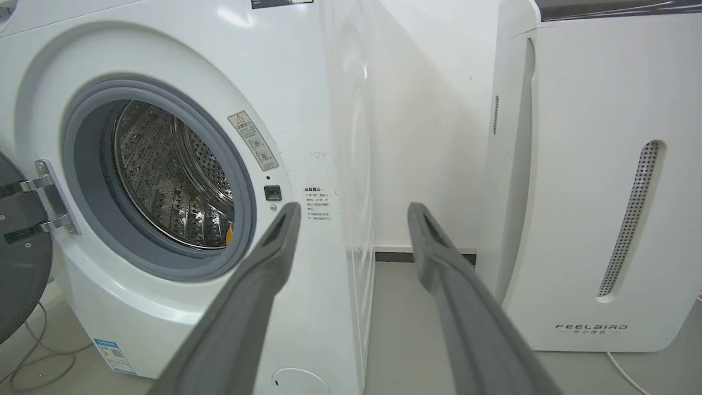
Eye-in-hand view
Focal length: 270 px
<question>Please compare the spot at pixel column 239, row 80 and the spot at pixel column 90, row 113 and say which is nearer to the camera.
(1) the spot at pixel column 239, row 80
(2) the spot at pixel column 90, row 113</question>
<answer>1</answer>
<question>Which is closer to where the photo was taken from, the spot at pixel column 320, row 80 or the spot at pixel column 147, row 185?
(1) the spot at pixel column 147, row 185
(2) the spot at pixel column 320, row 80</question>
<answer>2</answer>
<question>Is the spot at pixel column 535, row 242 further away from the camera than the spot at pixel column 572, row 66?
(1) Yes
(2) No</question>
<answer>1</answer>
